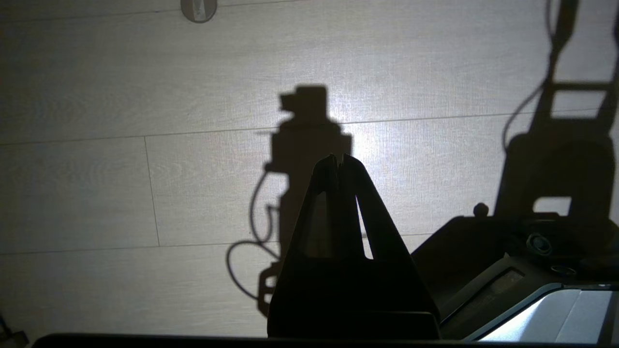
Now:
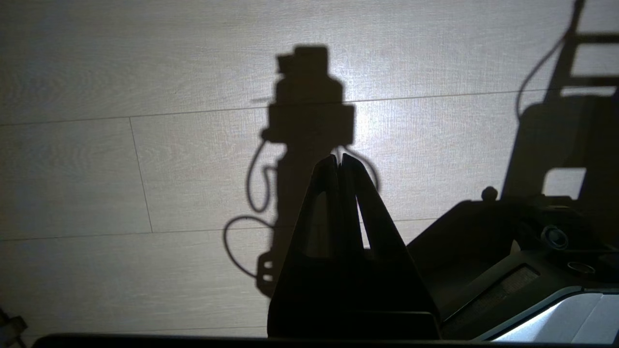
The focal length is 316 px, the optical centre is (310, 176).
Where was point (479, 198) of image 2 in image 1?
[471, 214]
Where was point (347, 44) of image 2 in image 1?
[345, 71]
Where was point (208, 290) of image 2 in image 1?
[210, 305]
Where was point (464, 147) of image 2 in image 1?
[455, 165]
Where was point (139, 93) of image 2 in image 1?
[155, 114]
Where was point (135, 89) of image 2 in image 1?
[151, 111]
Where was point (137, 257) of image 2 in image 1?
[142, 271]
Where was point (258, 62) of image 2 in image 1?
[265, 87]
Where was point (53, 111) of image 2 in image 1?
[75, 130]
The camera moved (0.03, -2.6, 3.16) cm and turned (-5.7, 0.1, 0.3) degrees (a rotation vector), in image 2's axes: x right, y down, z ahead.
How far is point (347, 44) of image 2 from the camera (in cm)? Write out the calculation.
Same point in image 1: (345, 71)
Lens distortion: small
Corrected for the turn = (345, 71) rotated by (5.7, -0.1, -0.3) degrees = (345, 35)
Shift in y = 35 - 44 = -9 px, too small to triangulate
Estimated depth: about 46.1 cm
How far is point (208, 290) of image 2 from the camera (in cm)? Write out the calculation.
Same point in image 1: (210, 305)
Lens distortion: small
Corrected for the turn = (210, 305) rotated by (5.7, -0.1, -0.3) degrees = (213, 270)
Shift in y = 270 - 290 = -20 px
Pixels from centre = 270 - 176 = 94 px
Depth = (focal length * move down - pixels from centre * move ahead) / shift = (316 * (-2.6) - 94 * 3.16) / (-20) = (-821.6 - 297.04) / (-20) = -1118.64 / (-20) = 55.9 cm
